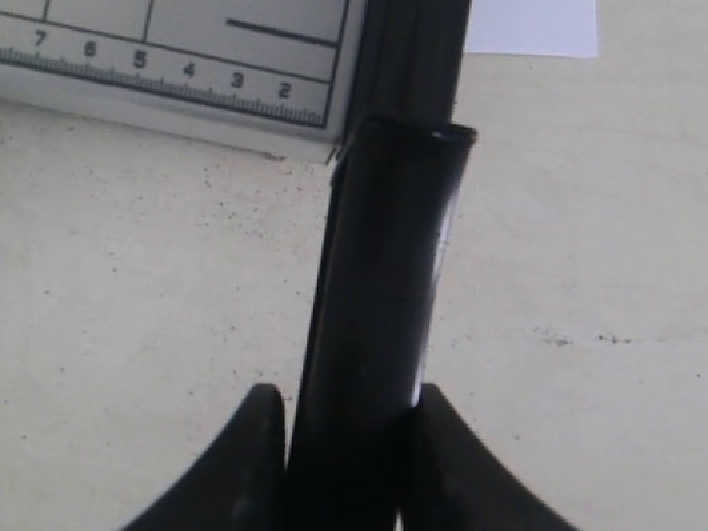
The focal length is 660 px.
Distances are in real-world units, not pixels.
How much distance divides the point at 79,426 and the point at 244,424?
0.092 m

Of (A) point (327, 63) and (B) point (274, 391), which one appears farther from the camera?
(A) point (327, 63)

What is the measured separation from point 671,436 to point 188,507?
0.498 ft

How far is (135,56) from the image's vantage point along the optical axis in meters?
0.133

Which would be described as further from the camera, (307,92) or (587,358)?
(587,358)

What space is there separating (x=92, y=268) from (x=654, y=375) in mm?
153

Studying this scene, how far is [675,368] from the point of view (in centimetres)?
18.4

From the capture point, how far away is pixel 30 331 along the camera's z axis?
16.9 cm

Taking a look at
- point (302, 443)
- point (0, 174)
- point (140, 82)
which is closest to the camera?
point (302, 443)

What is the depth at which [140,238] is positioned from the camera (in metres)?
0.171

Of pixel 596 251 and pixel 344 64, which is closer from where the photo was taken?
pixel 344 64

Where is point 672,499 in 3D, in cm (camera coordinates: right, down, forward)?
(8.8, 6.4, 18.5)

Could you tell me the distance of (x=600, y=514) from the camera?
0.183 m

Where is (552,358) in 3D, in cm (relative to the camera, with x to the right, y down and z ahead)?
(5.4, 2.5, 18.1)

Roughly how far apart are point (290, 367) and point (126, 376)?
1.68 inches

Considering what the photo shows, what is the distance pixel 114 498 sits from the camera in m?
0.172

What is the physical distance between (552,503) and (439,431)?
0.102m

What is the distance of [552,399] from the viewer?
0.181m

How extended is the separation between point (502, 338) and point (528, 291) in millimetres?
15

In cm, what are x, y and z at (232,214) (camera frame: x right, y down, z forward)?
(-3.2, -1.4, 17.3)

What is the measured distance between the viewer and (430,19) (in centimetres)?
10.6

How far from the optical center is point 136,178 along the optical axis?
17.1cm

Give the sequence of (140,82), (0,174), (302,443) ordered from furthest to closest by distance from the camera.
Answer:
(0,174) > (140,82) > (302,443)
